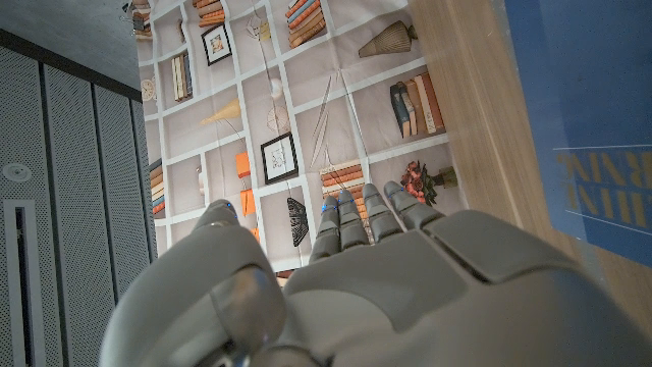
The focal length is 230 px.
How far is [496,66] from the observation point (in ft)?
0.904

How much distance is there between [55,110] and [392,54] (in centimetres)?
156.5

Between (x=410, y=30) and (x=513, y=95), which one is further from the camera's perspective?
(x=410, y=30)

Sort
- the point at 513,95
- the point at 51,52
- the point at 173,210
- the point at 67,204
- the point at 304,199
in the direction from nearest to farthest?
1. the point at 513,95
2. the point at 304,199
3. the point at 173,210
4. the point at 67,204
5. the point at 51,52

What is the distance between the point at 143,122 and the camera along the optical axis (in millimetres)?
1531

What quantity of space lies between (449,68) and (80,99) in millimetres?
1738

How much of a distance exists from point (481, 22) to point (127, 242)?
1.667 m

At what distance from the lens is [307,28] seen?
615mm

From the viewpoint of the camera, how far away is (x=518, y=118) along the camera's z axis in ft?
0.852

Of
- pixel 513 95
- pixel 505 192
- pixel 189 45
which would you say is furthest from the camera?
pixel 189 45

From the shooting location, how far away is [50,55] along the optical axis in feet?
3.735

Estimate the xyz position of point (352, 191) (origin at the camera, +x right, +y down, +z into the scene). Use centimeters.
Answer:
(7.6, 0.3, 53.6)

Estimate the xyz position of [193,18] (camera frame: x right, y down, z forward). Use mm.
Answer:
(-433, -531, 768)

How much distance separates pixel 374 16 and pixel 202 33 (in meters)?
0.557

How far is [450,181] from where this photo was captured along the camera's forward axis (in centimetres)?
48.8

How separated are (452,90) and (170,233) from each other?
31.38 inches

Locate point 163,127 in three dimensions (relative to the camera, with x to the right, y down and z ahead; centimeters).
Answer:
(-51.7, -18.6, 74.4)

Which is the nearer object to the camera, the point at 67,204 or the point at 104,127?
the point at 67,204

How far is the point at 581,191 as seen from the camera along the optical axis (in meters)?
0.176

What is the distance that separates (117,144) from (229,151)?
1174 mm

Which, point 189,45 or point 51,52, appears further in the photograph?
point 51,52

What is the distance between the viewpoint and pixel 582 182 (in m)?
0.174

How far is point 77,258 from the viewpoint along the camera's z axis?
1.046m
